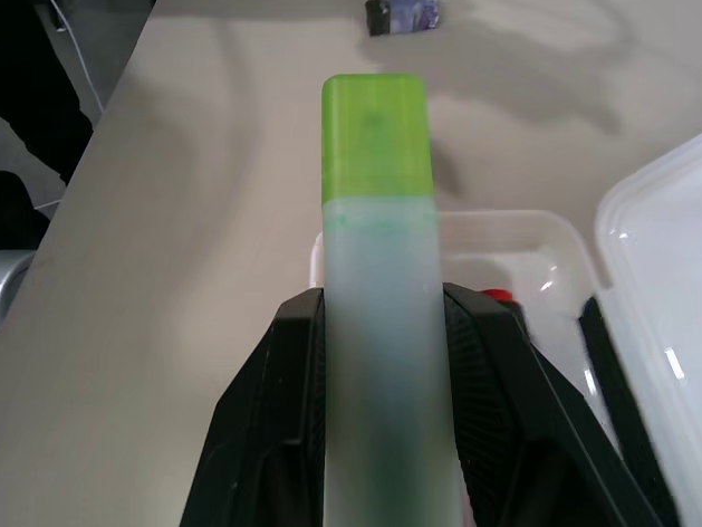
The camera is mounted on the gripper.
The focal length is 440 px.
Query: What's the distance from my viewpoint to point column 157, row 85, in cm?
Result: 21.5
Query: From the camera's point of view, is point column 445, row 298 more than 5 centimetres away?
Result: yes
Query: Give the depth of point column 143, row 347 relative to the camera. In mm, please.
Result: 144
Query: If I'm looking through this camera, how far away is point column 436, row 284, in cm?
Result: 8.9
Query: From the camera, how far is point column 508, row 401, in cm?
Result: 6.1
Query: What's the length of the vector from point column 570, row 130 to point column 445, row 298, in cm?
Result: 15.0
